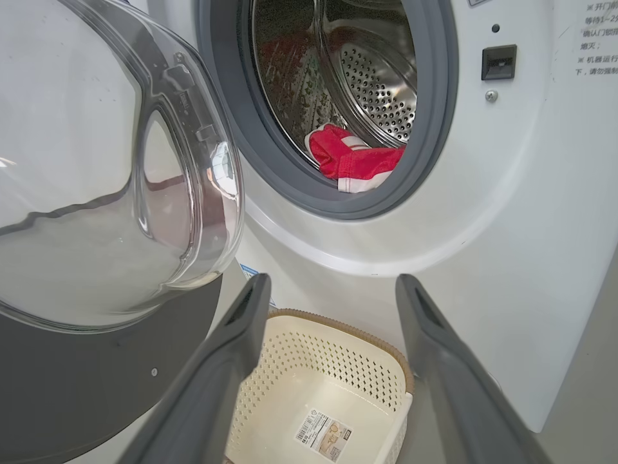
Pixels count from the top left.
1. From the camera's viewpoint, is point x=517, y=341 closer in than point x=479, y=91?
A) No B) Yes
A)
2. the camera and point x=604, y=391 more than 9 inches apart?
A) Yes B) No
A)
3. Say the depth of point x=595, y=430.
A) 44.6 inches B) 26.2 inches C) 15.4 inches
C)
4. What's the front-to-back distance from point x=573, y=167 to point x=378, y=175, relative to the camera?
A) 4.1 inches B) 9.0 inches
B)
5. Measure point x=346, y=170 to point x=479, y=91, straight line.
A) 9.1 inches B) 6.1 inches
A)
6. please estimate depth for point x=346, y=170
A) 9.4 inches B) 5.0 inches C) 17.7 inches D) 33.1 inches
C)
